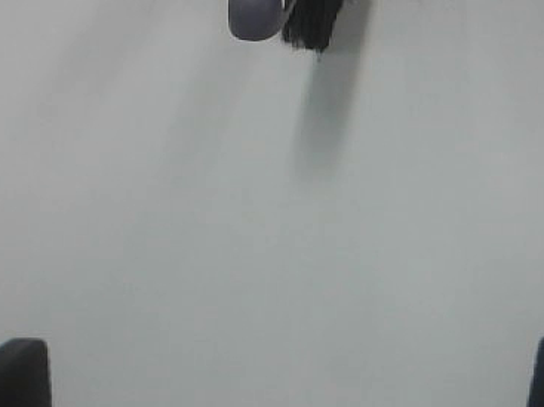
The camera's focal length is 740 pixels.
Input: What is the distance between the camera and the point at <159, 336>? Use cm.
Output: 37.4cm
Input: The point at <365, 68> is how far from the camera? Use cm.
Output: 50.9cm
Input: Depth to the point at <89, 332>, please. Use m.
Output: 0.375m
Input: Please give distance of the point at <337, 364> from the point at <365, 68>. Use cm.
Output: 22.6cm
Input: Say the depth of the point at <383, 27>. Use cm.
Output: 53.7cm
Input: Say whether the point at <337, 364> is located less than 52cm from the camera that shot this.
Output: yes
